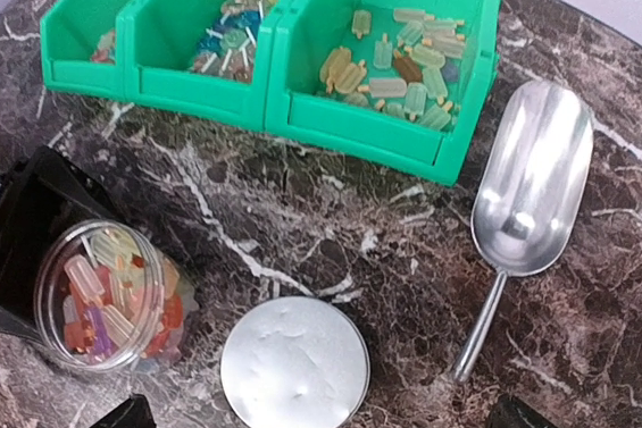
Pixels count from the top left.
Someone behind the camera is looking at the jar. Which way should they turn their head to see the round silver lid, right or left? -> right
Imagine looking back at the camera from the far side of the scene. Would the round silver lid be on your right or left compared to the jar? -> left
